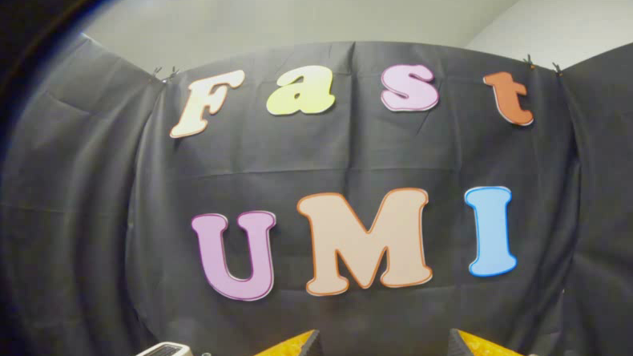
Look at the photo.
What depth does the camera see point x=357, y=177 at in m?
0.74

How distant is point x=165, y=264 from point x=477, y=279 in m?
1.03

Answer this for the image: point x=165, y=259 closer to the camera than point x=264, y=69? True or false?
true

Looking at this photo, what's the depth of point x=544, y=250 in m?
0.60

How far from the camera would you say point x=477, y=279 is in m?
0.62

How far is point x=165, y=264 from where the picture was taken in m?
0.76

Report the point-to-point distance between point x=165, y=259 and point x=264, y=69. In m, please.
0.84

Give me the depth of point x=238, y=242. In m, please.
0.75

